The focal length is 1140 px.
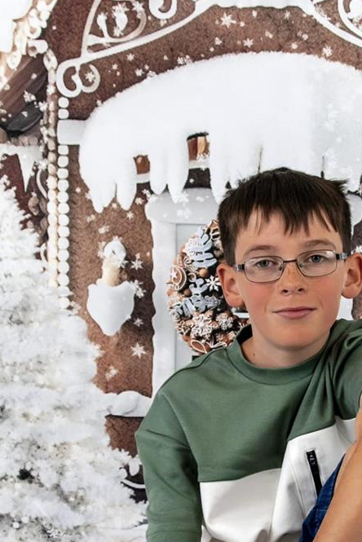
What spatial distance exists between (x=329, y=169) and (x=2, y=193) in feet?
2.33

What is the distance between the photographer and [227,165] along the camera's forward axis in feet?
8.02

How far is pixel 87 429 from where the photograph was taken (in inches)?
98.8

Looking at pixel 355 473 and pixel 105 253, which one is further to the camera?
pixel 105 253

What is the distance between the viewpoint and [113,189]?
2498 mm

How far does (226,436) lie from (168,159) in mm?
793

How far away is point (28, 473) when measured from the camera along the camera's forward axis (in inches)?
99.0

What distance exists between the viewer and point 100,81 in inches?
98.1

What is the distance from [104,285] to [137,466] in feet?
1.34

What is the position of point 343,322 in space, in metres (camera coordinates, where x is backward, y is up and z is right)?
(-1.96, -0.09, 0.28)

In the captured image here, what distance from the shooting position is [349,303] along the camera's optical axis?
8.13ft

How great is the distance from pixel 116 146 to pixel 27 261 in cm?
32

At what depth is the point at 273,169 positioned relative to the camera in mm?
2163

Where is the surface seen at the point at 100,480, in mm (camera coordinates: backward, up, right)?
(-2513, -465, -178)

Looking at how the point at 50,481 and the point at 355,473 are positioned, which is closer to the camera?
the point at 355,473

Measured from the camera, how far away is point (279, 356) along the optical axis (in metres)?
1.90

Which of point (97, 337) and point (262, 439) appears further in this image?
point (97, 337)

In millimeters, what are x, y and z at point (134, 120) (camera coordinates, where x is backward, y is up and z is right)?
(-2487, 325, -101)

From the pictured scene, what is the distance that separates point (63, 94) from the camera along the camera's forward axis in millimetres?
2506

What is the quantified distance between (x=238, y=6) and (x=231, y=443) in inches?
40.5

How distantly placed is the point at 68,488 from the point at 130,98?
2.84ft
